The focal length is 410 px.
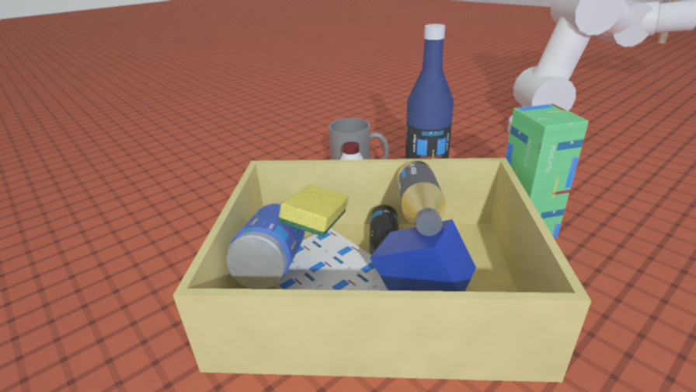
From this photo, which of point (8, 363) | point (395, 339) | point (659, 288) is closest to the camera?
point (395, 339)

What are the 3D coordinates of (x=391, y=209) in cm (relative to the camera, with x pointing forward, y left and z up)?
(65.3, -6.8, -2.1)

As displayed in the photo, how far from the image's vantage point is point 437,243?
1.501 ft

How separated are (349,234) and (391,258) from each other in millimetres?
195

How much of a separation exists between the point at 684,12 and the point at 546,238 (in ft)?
2.764

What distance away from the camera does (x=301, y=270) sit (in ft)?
1.941

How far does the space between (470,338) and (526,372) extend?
8.1 centimetres

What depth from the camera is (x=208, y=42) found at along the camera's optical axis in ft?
7.264

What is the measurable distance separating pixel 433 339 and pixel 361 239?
0.268 m

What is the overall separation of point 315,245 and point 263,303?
0.233 metres

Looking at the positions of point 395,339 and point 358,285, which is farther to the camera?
point 358,285

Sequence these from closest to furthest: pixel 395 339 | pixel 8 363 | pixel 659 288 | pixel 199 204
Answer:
pixel 395 339, pixel 8 363, pixel 659 288, pixel 199 204

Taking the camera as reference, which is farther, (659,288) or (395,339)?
(659,288)

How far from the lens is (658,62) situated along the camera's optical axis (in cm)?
150.2

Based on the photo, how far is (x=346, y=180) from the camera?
26.21 inches

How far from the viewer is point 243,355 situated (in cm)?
45.5

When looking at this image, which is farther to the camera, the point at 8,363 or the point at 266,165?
the point at 266,165

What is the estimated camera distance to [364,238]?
0.673 meters

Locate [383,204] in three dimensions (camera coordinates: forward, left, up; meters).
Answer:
(0.660, -0.056, -0.014)

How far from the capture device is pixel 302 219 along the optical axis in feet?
1.743

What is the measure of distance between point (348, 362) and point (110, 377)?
0.899ft

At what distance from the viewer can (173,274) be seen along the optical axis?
622 mm

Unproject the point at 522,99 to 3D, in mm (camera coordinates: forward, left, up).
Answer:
(964, -405, 225)
